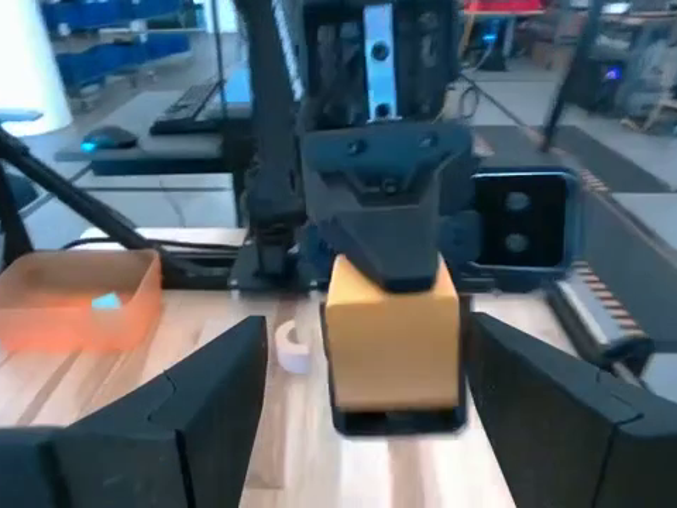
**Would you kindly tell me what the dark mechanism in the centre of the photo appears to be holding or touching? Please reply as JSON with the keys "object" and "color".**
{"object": "block", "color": "yellow-orange"}

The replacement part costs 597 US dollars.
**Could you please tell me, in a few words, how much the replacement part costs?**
597 US dollars

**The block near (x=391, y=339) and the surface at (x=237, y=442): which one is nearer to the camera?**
The surface at (x=237, y=442)

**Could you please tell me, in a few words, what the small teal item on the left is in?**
In the orange tray

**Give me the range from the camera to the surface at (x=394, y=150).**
158 mm

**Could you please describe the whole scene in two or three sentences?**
A dark robotic mechanism stands over a light wooden work surface, with a yellow-orange block just below it and dark gripper fingers at the lower edges of the view. An orange tray with a small teal item sits on the left, and a pale ring-shaped object lies near the middle. Behind them is a workspace with a keyboard, a mouse and blue storage bins.

